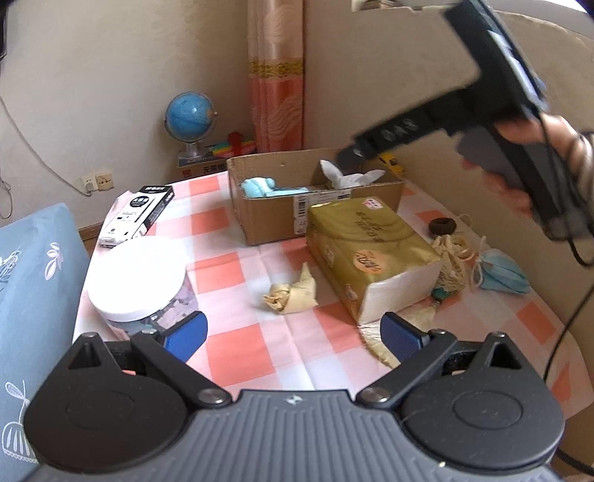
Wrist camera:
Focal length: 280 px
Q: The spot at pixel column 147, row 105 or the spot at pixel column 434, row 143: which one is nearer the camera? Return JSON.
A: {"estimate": "spot at pixel column 434, row 143"}
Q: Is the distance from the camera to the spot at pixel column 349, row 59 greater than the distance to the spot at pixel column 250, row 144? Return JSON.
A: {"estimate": false}
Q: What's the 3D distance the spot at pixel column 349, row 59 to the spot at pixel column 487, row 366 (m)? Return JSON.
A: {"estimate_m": 0.75}
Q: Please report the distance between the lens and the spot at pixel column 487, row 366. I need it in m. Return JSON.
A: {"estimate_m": 0.06}
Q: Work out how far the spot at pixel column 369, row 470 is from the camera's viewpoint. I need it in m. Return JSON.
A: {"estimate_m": 0.04}
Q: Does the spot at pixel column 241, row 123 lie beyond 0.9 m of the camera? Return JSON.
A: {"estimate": true}
